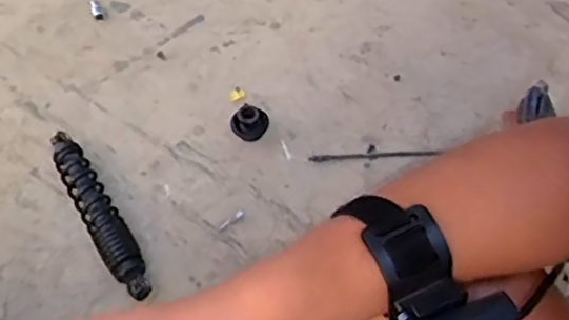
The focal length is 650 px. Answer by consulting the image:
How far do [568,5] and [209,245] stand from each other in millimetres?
725

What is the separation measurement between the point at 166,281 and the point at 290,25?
47.8cm

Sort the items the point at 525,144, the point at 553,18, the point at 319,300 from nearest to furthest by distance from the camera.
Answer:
the point at 319,300 < the point at 525,144 < the point at 553,18

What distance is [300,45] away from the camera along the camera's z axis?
3.446ft

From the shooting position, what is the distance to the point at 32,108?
99.4cm

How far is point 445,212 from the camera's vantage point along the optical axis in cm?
32.4

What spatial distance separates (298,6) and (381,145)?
1.024 feet

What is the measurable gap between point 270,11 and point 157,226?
43.8 cm

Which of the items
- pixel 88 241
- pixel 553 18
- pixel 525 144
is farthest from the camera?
pixel 553 18

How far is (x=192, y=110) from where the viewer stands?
3.233 feet

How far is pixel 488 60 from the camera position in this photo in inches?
40.62

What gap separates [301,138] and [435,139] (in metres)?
0.195

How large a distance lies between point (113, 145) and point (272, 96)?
25.2 cm

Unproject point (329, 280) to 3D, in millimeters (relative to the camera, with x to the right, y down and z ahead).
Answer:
(21, 57, 304)

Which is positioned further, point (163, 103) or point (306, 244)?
point (163, 103)

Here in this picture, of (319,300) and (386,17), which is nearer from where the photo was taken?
(319,300)

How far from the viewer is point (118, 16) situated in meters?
1.099

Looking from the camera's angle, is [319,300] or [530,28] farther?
[530,28]

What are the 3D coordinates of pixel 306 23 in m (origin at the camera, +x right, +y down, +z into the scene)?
(0.036, -0.226, 1.074)

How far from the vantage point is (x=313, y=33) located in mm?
1058

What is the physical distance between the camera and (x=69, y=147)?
0.914 metres

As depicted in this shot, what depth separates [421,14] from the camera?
43.23 inches

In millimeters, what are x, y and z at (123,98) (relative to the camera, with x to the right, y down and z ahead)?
(-250, -96, 1002)
